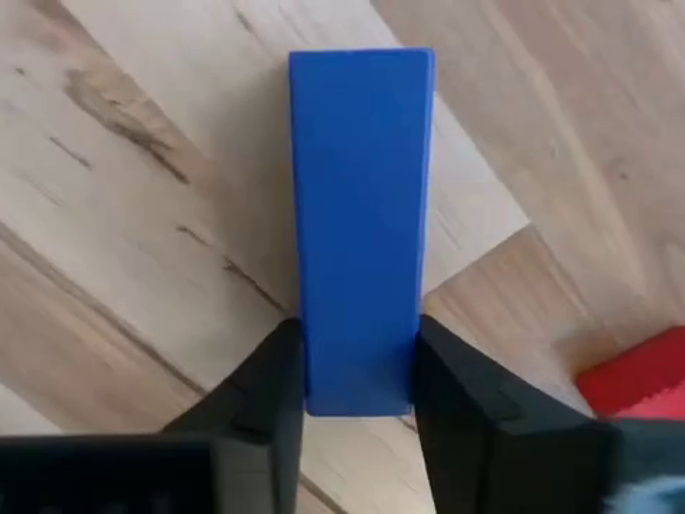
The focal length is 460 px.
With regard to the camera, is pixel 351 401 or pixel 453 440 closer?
pixel 453 440

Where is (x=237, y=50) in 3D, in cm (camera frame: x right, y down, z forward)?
(-2.1, -4.0, 8.9)

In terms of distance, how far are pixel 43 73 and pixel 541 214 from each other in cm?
10.8

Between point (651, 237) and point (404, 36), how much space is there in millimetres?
68

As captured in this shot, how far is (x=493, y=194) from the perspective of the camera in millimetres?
100

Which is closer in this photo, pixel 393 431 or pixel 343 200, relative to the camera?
pixel 343 200

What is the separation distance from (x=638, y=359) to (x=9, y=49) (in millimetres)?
154

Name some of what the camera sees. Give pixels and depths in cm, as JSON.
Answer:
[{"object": "blue-purple bar block", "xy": [361, 214], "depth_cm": 8.5}]

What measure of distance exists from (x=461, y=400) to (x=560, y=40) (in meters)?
0.069

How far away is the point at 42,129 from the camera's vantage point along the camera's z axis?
0.309 ft

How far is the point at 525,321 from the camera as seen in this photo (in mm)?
112

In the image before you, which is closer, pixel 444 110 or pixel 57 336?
pixel 444 110

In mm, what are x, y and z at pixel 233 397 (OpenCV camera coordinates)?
(-16, 21, 67)

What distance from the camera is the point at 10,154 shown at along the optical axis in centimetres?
9.6

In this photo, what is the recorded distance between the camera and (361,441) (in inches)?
4.99

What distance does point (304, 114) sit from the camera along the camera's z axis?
7.9cm

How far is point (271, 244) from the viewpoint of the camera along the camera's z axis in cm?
10.5

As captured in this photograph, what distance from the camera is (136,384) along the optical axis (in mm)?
119
